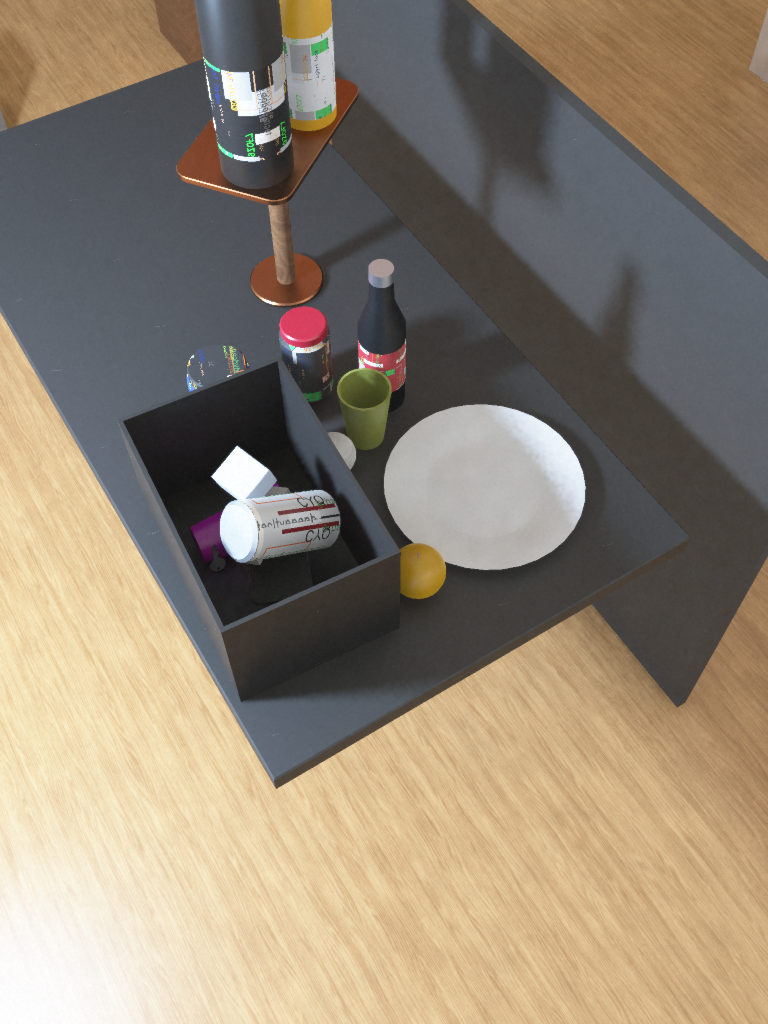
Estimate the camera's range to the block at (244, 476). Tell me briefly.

Estimated at 3.9 feet.

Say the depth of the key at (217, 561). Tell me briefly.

About 4.1 feet from the camera.

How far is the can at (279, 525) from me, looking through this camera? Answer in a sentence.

It's 3.7 feet away.

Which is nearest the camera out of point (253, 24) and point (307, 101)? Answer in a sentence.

The nearer one is point (253, 24).

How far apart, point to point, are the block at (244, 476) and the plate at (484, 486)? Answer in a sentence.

That's roughly 1.1 feet.

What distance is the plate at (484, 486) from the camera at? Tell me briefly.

Looks like 4.5 feet.

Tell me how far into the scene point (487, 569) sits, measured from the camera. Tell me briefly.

Somewhere near 4.2 feet.

